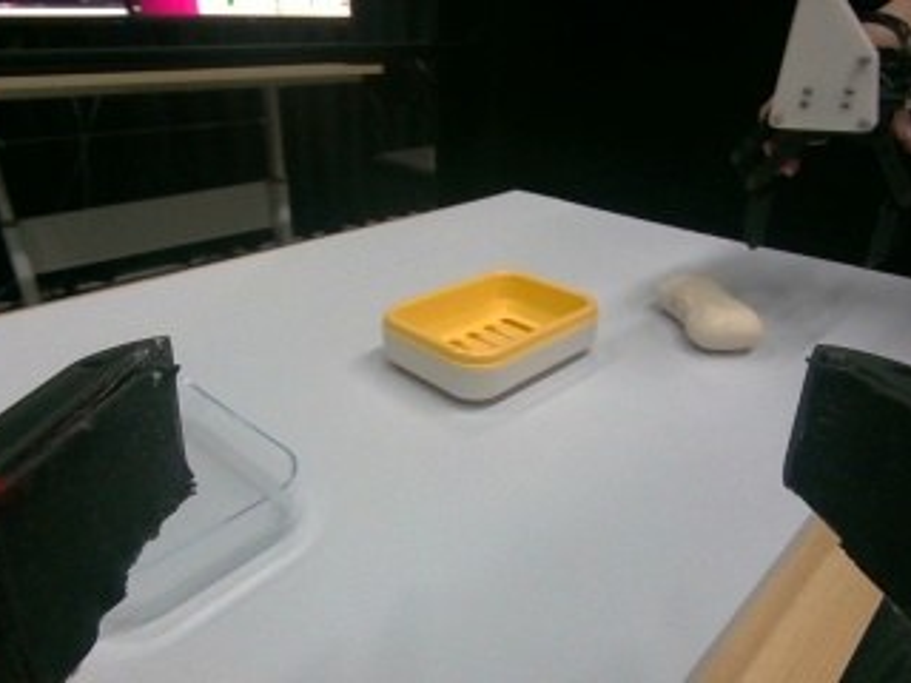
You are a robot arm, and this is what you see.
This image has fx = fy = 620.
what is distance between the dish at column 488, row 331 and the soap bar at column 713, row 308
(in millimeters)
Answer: about 153 mm
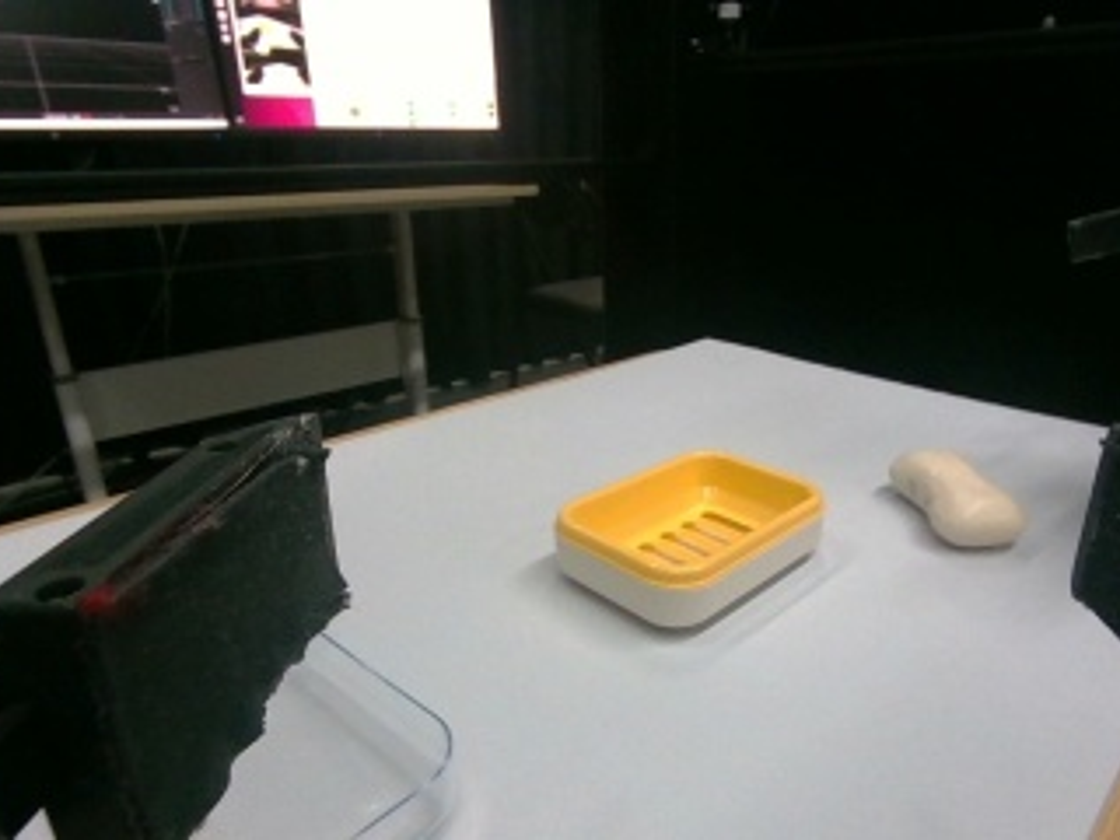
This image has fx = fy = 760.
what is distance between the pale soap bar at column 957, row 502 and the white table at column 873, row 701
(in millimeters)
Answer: about 154 mm
